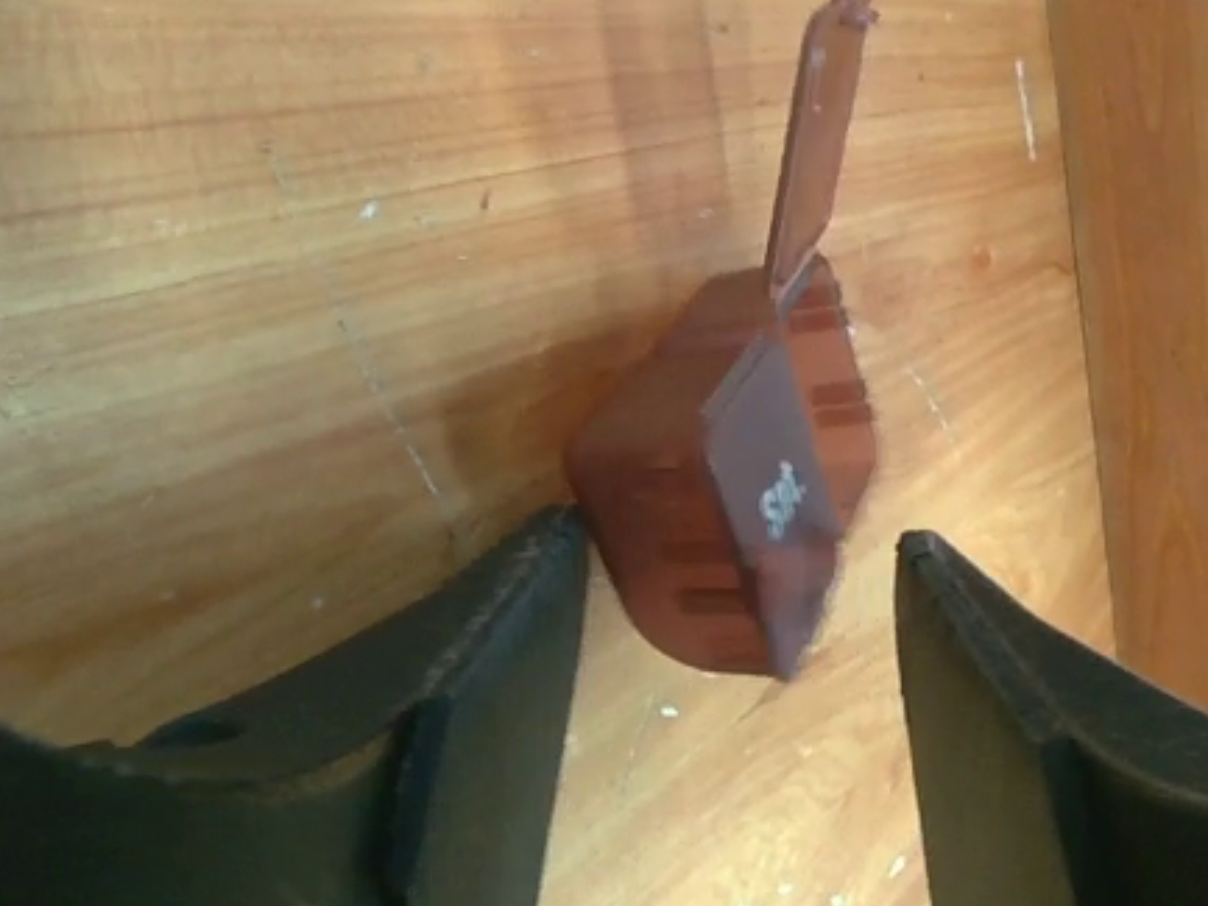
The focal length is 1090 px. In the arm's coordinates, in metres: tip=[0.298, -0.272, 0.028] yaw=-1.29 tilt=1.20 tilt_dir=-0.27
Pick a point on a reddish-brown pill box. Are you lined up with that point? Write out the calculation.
Reddish-brown pill box: pixel (718, 475)
Spot straight below the gripper: (734, 544)
Offset right in the image ≈ -0.019 m
Offset up in the image ≈ 0.010 m
Image right, in the arm's axes = (cos(yaw), sin(yaw)) = (cos(-1.29), sin(-1.29)) = (0.277, -0.961)
Image up, in the arm's axes = (-sin(yaw), cos(yaw)) = (0.961, 0.277)
Move = offset right × image right + offset up × image up = -0.019 × (0.277, -0.961) + 0.010 × (0.961, 0.277) = (0.004, 0.021) m
New position = tip + move = (0.298, -0.272) + (0.004, 0.021) = (0.302, -0.251) m
Length of the move = √(0.004² + 0.021²) = 0.021 m
Lined up (within 0.02 m)? 0.021 ≥ 0.02, so no
